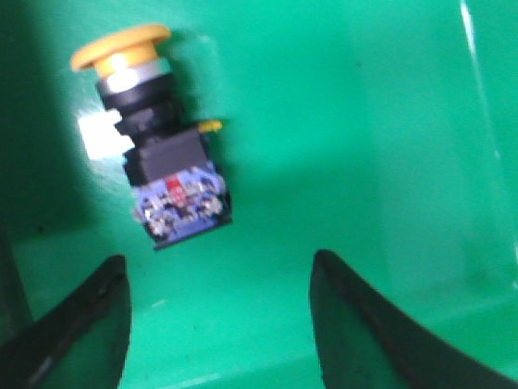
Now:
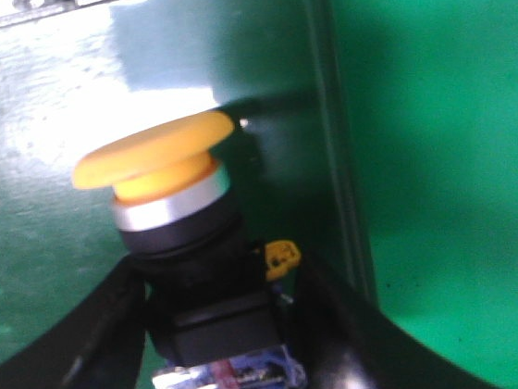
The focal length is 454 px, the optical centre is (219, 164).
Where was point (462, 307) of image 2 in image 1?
[194, 292]
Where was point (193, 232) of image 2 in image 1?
moved
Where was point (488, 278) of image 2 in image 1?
[216, 258]
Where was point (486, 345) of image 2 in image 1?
[223, 330]
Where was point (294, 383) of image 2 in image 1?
on the gripper
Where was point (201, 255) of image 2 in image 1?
moved
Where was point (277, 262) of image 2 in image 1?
on the gripper
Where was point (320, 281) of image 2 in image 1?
on the gripper
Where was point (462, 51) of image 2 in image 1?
hidden
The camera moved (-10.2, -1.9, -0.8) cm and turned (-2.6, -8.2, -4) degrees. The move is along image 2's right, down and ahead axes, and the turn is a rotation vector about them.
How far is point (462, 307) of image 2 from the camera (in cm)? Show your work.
In image 1: (194, 292)
Lens distortion: small
Corrected for the turn = (194, 292) rotated by (2.6, 8.2, 4) degrees = (251, 270)
Shift in x = 251 − 462 = -211 px
Pixels from centre = 251 − 219 = 32 px
Depth = (focal length × move right − pixels from centre × move ahead) ÷ shift = (454 × (-10.2) − 32 × (-0.8)) ÷ (-211) = (-4630.8 − (-25.6)) ÷ (-211) = -4605.2 ÷ (-211) = 21.8 cm
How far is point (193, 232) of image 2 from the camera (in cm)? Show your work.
In image 1: it moved, so can't triangulate
Depth by eye ≈ 9.5 cm
